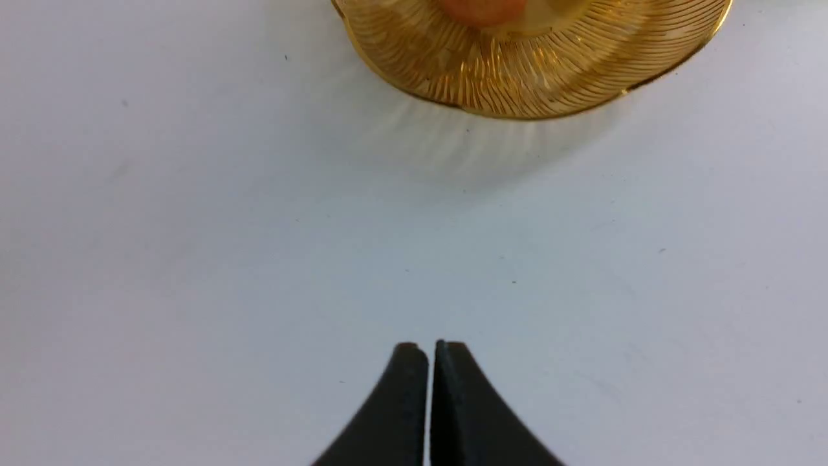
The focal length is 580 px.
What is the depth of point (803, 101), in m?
0.355
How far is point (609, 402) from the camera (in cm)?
33.7
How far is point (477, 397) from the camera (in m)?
0.092
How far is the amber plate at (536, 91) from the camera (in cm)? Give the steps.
Real span ~ 18.6 cm
Edges: (361, 60), (686, 60)
Span in the image = 686 - 361 = 325 px
Depth = focal length * real span / span in the image = 580 * 18.6 / 325 = 33.2 cm
